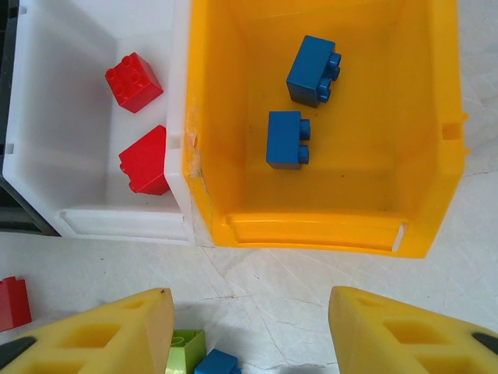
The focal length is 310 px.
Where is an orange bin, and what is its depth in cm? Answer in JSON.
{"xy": [311, 230], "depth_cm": 16.7}
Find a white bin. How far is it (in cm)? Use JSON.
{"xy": [117, 222], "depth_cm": 20.1}
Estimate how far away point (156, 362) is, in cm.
7.7
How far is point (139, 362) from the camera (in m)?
0.066
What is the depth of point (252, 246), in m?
0.186
